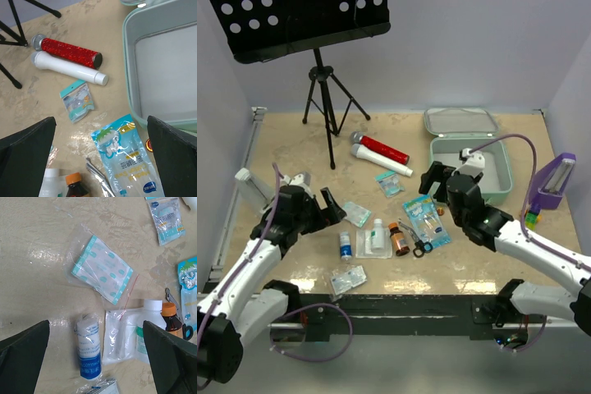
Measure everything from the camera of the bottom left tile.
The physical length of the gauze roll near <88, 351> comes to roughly 90 mm.
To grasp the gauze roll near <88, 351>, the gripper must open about 30 mm.
